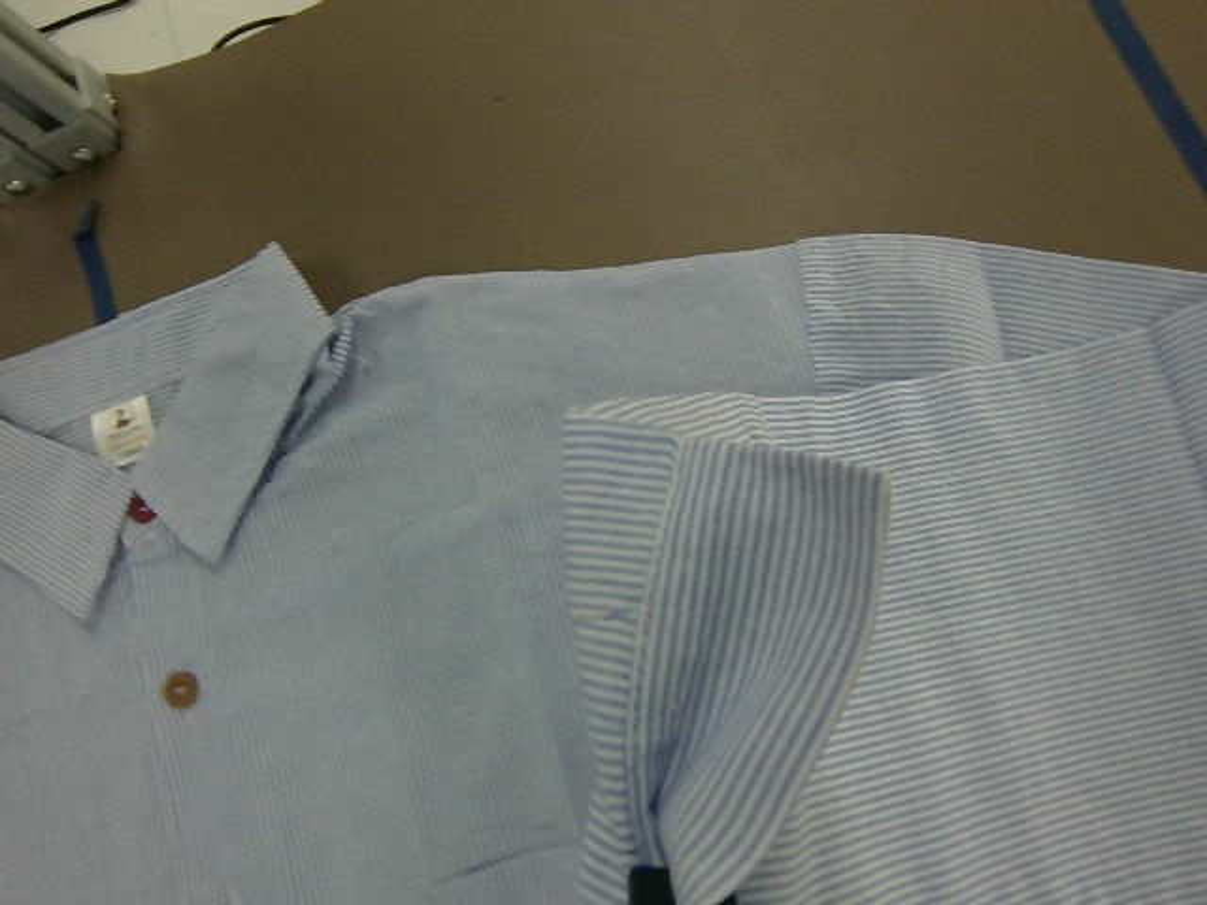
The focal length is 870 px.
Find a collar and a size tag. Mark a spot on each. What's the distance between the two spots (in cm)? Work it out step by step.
Collar: at (240, 338), depth ~ 33.5 cm
Size tag: at (123, 428), depth ~ 34.4 cm
Offset in the image plane ~ 6.1 cm
Depth offset = 34.4 - 33.5 = 0.9 cm
Distance = sqrt(offset in the image plane**2 + depth offset**2) = sqrt(6.1**2 + 0.9**2) = 6.2 cm
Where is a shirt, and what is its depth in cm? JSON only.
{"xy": [291, 679], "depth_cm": 30.9}
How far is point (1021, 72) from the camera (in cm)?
31.1
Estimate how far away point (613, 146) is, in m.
0.334
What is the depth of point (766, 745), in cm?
16.1
